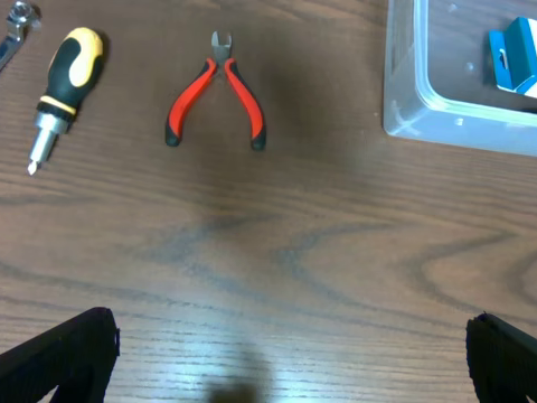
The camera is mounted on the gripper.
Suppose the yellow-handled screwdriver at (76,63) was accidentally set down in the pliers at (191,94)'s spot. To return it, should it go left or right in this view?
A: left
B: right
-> A: left
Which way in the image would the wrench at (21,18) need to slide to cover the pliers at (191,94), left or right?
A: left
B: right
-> B: right
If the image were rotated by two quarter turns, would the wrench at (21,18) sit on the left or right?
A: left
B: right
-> B: right
